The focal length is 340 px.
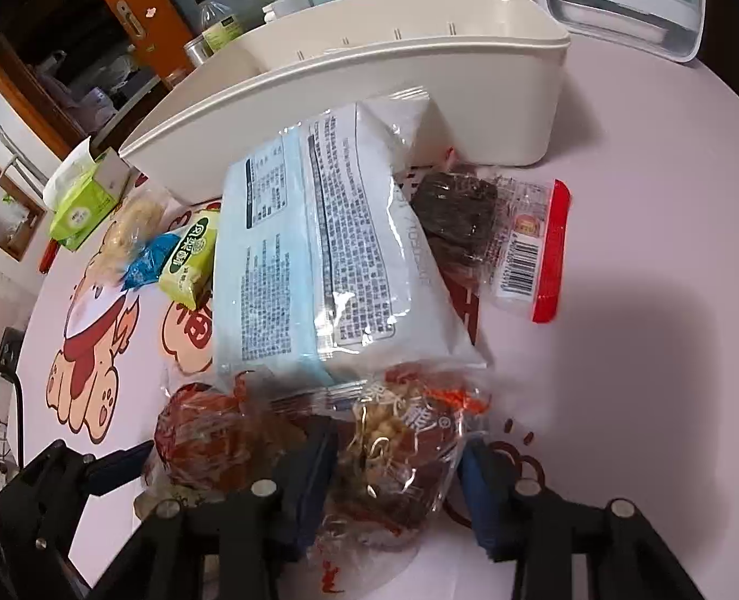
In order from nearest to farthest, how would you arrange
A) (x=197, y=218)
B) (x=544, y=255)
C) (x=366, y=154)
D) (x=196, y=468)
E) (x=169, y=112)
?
(x=196, y=468) < (x=366, y=154) < (x=544, y=255) < (x=197, y=218) < (x=169, y=112)

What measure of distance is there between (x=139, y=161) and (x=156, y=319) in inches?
4.91

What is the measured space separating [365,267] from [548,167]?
0.451 feet

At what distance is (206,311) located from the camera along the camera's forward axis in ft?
0.630

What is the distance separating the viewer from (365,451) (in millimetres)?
96

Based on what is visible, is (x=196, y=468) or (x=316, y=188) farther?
(x=316, y=188)

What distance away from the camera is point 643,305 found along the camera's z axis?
11.7cm

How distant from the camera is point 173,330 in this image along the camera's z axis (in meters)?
0.195

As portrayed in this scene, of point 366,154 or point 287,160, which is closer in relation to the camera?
point 366,154

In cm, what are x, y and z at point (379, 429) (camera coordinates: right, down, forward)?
(0.3, 4.0, 9.8)

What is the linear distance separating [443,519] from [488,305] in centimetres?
9.3

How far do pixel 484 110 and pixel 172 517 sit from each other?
199 mm

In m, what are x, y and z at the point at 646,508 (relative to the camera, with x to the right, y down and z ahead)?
(0.111, 0.081, 0.078)

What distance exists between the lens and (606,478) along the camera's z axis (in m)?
0.091

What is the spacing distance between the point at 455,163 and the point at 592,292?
0.105 m

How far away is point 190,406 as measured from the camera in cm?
10.9

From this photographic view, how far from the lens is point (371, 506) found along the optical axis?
0.088 meters

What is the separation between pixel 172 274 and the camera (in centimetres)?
19.5

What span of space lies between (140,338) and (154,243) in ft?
0.236

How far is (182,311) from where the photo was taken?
0.199m

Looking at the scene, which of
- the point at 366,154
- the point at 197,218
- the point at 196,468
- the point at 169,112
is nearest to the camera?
the point at 196,468

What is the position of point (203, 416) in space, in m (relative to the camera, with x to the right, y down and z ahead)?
(-0.062, 0.041, 0.106)

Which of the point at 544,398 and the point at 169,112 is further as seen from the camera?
the point at 169,112
